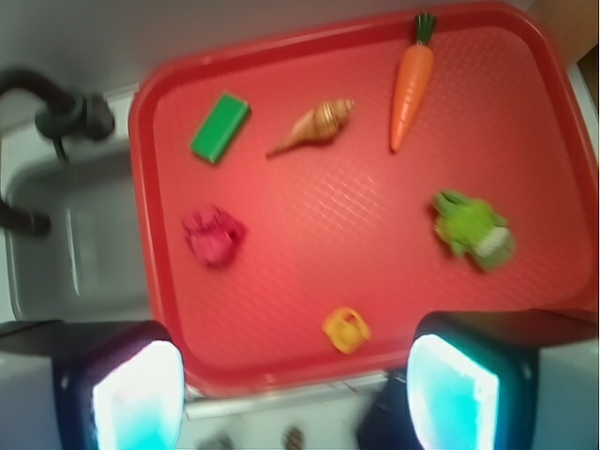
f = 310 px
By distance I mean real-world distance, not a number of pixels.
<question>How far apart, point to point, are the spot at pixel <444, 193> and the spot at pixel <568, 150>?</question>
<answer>0.139 m</answer>
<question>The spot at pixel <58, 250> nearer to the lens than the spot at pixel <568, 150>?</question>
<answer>No</answer>
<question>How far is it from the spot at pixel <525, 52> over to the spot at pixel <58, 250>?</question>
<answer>0.507 m</answer>
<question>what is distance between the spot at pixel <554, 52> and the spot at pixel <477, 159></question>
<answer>0.136 m</answer>
